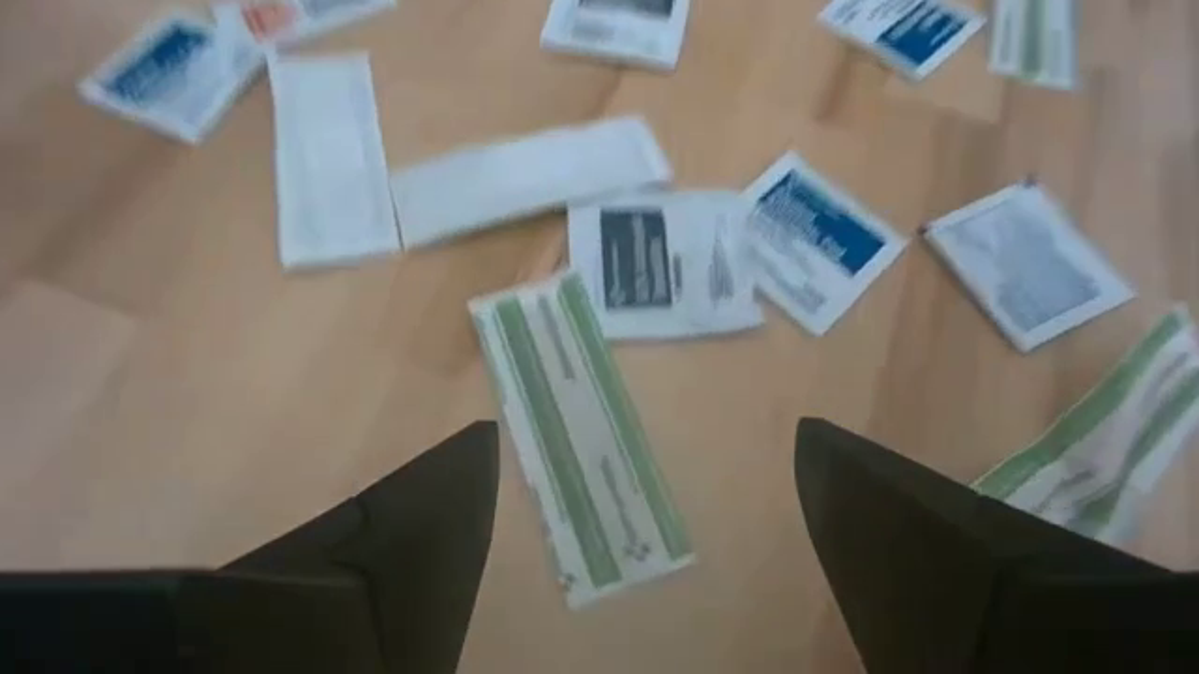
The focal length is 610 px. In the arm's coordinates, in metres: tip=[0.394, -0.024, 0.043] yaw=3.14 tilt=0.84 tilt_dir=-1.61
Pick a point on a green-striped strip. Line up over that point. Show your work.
Green-striped strip: at (583, 459)
Going straight down, the gripper lands at: (625, 505)
Error right in the image ≈ -0.011 m
Error up in the image ≈ 0.012 m
Image right, in the arm's axes = (cos(yaw), sin(yaw)) = (cos(3.14), sin(3.14)) = (-1.000, 0.002)
Image up, in the arm's axes = (-sin(yaw), cos(yaw)) = (-0.002, -1.000)
Move = error right · image right + error up · image up = -0.011 · (-1.000, 0.002) + 0.012 · (-0.002, -1.000) = (0.011, -0.012) m
Goal = tip + move = (0.394, -0.024) + (0.011, -0.012) = (0.405, -0.036) m
Length of the move = √(0.011² + (-0.012)²) = 0.016 m
Lined up to begin with (within 0.02 m)? 0.016 < 0.02, so yes
